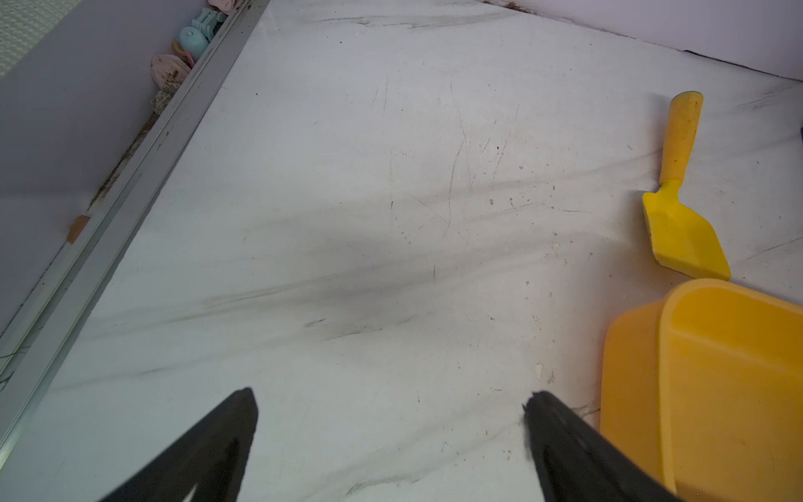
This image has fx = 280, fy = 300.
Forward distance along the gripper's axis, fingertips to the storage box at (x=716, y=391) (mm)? 88 mm
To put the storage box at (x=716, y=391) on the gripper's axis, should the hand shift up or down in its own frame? down
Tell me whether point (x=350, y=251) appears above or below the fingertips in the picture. above
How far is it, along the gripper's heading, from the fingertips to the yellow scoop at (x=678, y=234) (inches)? 7.1 in
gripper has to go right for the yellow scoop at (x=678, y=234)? yes
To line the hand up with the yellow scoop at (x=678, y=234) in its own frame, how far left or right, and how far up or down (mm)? right 269 mm, down 23 mm
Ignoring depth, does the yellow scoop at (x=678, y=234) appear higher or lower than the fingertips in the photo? higher
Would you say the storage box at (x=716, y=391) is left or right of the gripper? right
